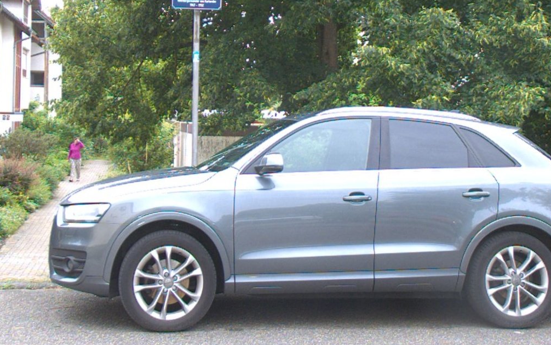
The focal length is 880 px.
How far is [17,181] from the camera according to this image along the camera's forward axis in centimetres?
2323

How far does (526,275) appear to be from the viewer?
6.65 meters

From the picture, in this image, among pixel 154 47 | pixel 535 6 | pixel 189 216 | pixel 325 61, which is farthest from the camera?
pixel 154 47

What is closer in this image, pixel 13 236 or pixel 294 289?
pixel 294 289

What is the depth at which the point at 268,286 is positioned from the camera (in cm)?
637

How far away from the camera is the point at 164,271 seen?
6.33 m

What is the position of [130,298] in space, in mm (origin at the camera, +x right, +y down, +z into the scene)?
(-1016, 832, 6210)

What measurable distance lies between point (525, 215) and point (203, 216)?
7.87 ft

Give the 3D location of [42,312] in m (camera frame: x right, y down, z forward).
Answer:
(-1.83, 1.05, 7.00)

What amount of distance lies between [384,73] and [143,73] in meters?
6.60

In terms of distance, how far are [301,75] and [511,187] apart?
6.25 m

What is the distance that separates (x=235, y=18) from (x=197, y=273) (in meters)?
7.33

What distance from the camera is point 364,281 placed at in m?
6.51

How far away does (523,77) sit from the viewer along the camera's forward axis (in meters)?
11.1

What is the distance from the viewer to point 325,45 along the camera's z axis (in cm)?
1299

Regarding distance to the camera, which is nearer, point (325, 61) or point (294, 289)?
point (294, 289)

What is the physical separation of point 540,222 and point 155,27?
8.26m

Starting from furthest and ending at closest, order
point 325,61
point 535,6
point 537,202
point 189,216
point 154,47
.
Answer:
point 154,47 → point 325,61 → point 535,6 → point 537,202 → point 189,216

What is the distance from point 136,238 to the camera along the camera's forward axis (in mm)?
6501

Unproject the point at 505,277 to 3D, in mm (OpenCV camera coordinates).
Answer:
(1692, 730, 6618)

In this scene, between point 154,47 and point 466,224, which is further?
point 154,47

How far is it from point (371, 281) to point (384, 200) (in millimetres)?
567

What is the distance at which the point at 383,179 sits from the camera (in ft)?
21.3
